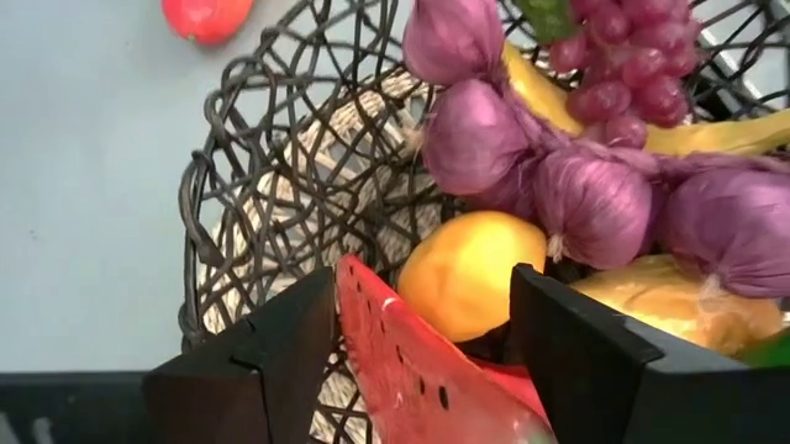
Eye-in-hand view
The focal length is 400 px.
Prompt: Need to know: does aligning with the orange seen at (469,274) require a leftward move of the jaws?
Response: no

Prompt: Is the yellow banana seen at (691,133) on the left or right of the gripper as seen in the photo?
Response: From what I can see, right.

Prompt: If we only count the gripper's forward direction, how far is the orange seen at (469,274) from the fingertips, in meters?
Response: Something like 0.055 m.

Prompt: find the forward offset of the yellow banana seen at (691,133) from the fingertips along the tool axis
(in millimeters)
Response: 88 mm in the pointing direction.

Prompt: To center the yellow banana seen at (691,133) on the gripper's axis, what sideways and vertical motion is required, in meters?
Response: Move the gripper 0.126 m right and 0.028 m up.

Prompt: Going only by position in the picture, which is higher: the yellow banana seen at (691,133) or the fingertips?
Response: The yellow banana seen at (691,133) is higher in the picture.

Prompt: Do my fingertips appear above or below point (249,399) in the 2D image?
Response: The fingertips appear above point (249,399) in the 2D image.

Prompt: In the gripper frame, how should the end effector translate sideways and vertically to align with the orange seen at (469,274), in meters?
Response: The sideways and vertical offset from the gripper's axis to the orange seen at (469,274) is 0.022 m right and 0.026 m down.

